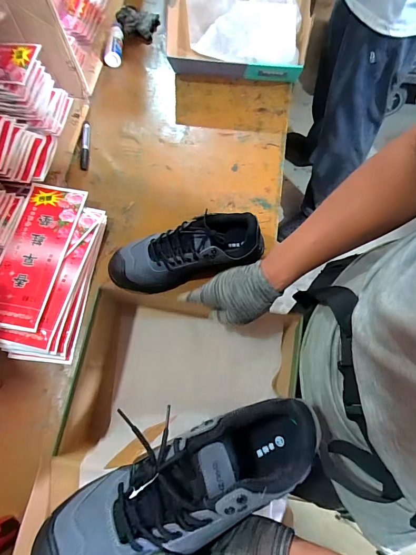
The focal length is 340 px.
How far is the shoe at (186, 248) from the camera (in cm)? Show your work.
Edges: (109, 276), (259, 227)
Actual size across the view ~ 30.3 cm
Apparent size = sqrt((259 - 109)**2 + (276 - 227)**2) = 158 px
Depth = focal length * actual size / apparent size = 340 * 30.3 / 158 = 65.2 cm
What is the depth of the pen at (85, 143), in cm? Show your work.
Edges: (85, 121), (83, 171)
Actual size across the view ~ 12.0 cm
Apparent size = sqrt((85 - 83)**2 + (171 - 121)**2) = 50 px
Depth = focal length * actual size / apparent size = 340 * 12.0 / 50 = 81.6 cm
